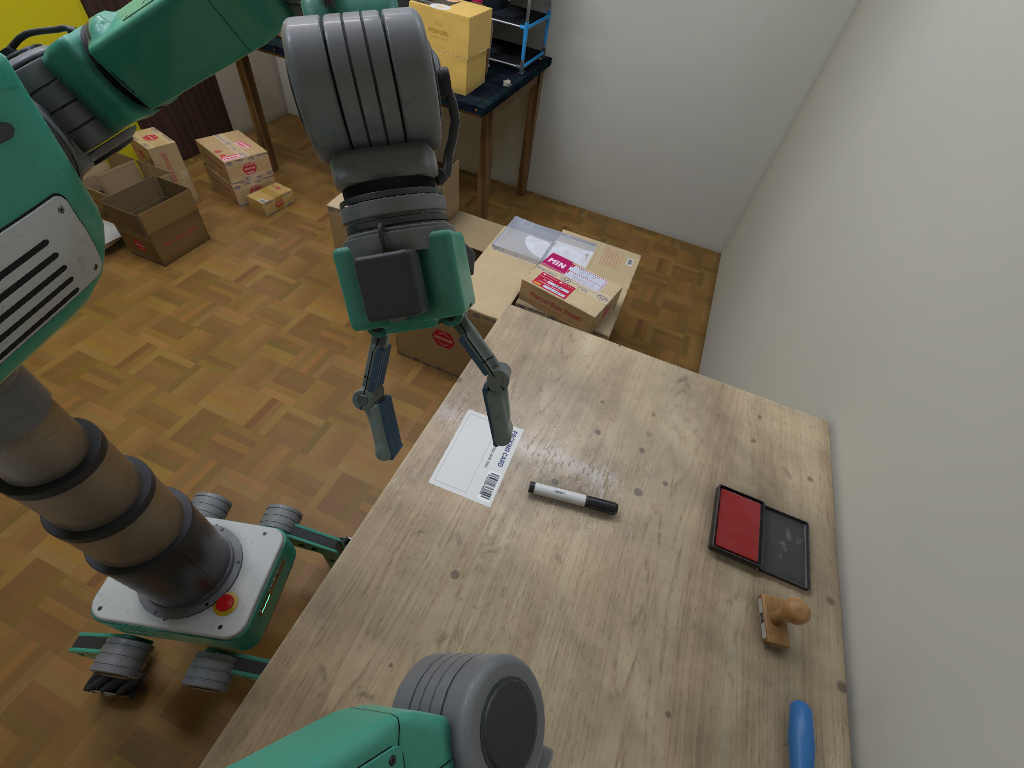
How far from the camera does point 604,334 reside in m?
1.630

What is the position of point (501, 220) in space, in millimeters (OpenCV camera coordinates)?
(-62, -973, 2745)

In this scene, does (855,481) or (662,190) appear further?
(662,190)

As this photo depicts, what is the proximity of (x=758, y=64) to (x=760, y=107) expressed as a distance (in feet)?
0.607

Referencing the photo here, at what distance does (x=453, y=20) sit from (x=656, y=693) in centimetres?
217.5

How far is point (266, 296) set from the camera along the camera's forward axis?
82.89 inches

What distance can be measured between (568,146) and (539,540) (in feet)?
8.667

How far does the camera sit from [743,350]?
5.201 ft

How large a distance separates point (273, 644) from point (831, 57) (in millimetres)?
3034

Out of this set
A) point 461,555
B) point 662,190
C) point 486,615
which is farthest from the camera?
point 662,190

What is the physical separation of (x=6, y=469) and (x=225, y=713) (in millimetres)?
945

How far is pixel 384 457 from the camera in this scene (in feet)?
1.050

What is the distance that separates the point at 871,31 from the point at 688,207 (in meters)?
1.152

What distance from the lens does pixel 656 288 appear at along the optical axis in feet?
8.216

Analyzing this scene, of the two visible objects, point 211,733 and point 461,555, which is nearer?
point 461,555

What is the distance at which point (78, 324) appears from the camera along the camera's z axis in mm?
1874

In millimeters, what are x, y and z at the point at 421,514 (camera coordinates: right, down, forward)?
(-129, 186, 658)

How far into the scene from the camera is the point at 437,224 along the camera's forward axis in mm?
271

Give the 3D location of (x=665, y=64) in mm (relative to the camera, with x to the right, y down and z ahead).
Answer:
(756, -1574, 2271)

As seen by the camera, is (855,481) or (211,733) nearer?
(855,481)

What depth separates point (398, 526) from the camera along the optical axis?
0.643 meters

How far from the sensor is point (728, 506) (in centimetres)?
71.1

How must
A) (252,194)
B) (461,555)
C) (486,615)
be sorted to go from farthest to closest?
(252,194) > (461,555) > (486,615)
